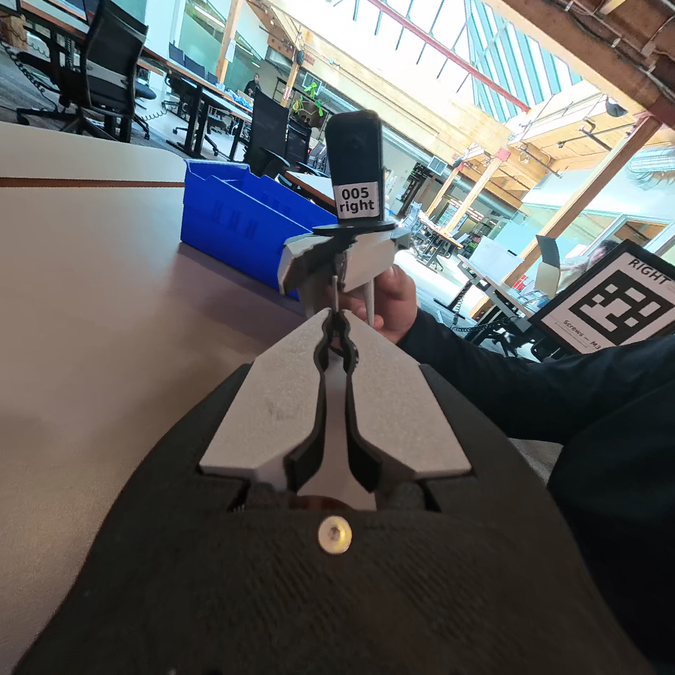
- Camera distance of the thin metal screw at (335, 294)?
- About 14.2 cm.
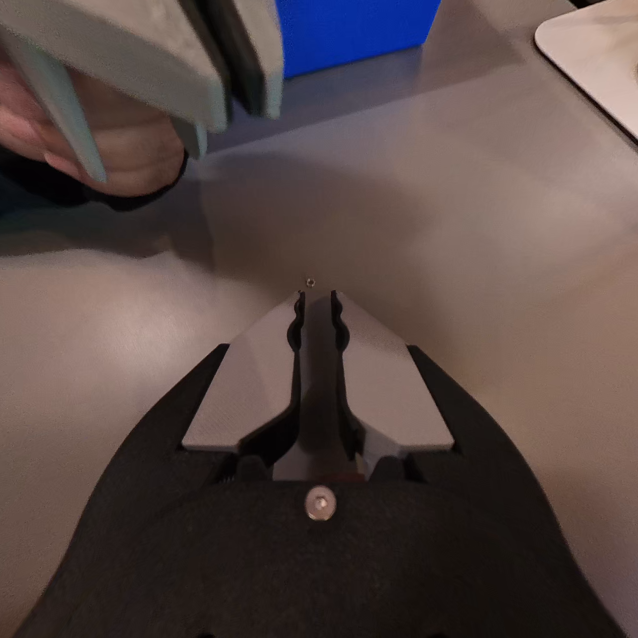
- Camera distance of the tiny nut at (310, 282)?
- About 16.8 cm.
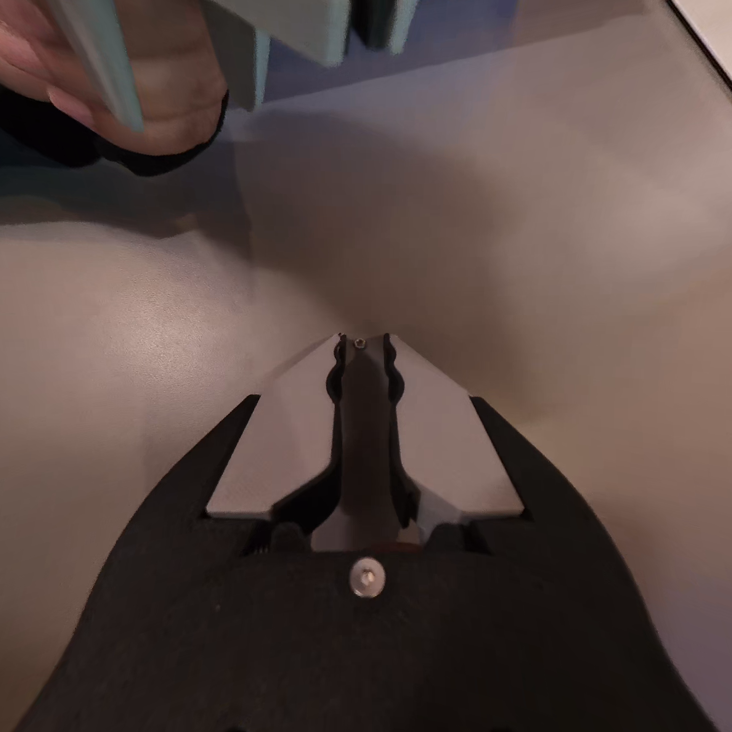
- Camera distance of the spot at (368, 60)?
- About 19.0 cm.
